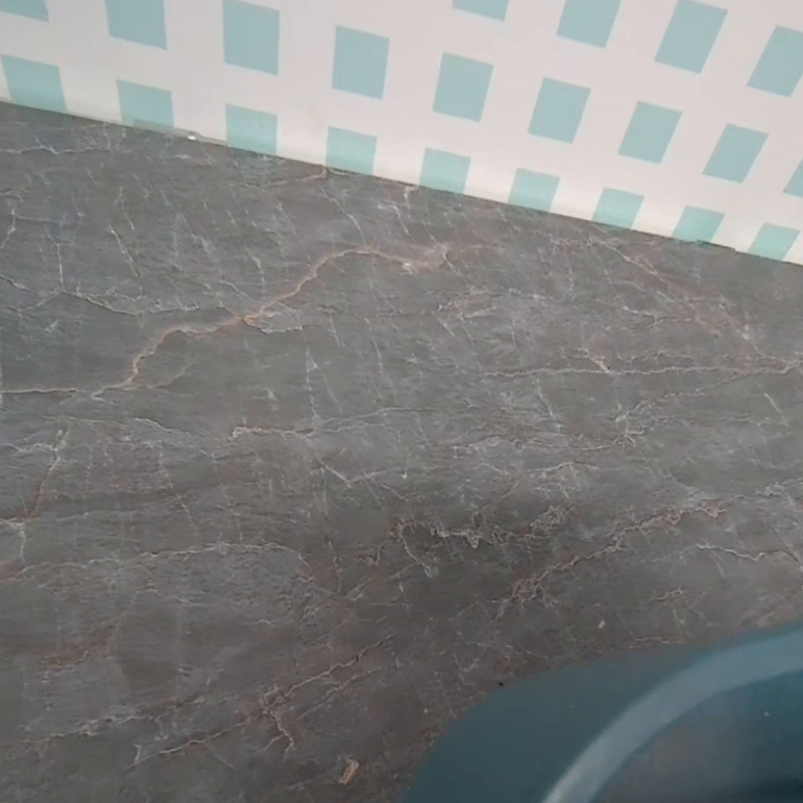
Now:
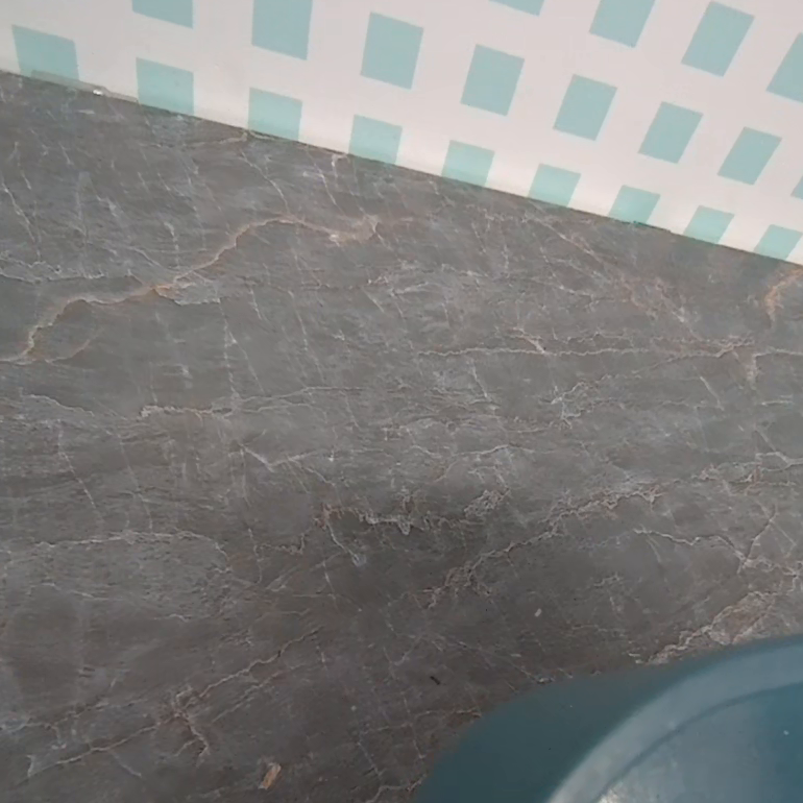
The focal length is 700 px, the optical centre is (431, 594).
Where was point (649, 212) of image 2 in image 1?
[713, 231]
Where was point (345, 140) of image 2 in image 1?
[417, 172]
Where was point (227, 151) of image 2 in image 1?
[308, 188]
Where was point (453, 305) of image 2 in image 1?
[519, 327]
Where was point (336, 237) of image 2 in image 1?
[409, 265]
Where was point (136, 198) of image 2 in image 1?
[226, 235]
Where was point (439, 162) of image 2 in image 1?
[506, 190]
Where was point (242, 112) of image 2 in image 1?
[321, 150]
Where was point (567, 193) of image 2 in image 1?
[631, 215]
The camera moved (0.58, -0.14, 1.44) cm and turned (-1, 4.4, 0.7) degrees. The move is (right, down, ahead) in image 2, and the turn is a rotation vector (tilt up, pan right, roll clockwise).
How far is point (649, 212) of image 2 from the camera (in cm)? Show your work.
In image 1: (713, 231)
Lens distortion: small, but non-square pixels can throw off triangulation
Depth ≈ 48.1 cm
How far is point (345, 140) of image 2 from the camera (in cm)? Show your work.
In image 1: (417, 172)
Lens distortion: small, but non-square pixels can throw off triangulation
Depth ≈ 42.6 cm
